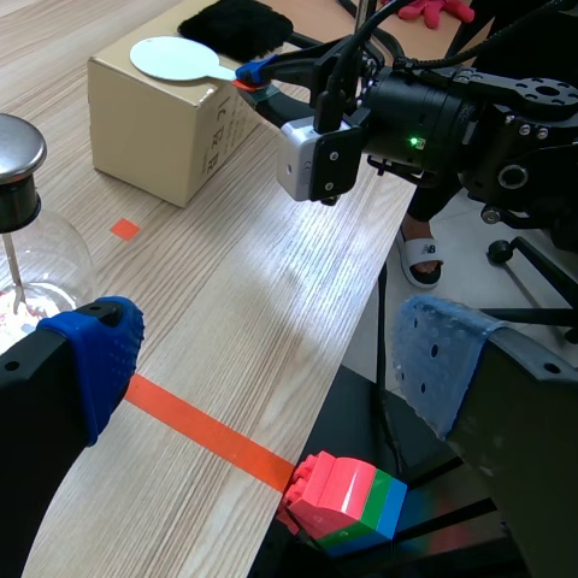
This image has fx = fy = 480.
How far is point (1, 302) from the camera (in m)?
0.250
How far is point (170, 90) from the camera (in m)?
0.344
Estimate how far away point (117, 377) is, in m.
0.117
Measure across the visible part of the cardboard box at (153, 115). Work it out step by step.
Real size ≈ 12.7 cm
Edge pixels: (92, 139), (231, 85)
Apparent size = √((231 - 92)² + (139 - 85)²) = 149 px
